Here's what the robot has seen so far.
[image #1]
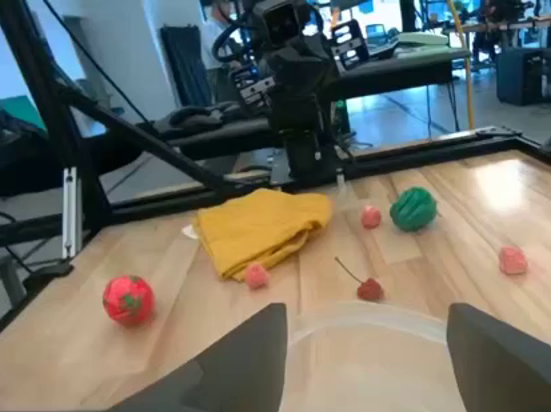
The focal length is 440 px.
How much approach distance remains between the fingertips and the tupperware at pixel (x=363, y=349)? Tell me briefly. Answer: About 20.3 cm, forward only.
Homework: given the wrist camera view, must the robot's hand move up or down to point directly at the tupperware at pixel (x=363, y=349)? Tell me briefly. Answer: Down, in its own frame.
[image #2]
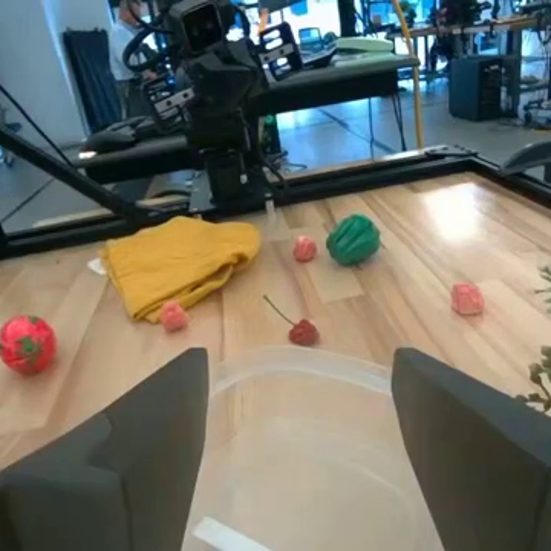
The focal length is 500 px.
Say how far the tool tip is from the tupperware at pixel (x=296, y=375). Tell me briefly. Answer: Looks like 26.6 cm.
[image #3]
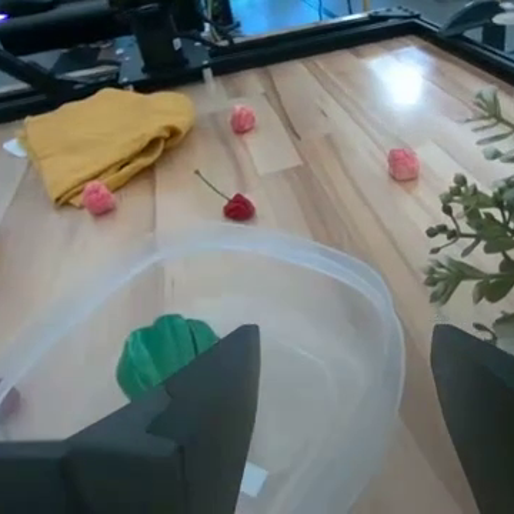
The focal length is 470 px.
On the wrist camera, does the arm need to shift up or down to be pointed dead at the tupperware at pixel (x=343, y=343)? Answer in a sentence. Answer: The gripper should go down.
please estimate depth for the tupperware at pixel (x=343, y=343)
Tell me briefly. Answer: 25.8 cm, roughly.
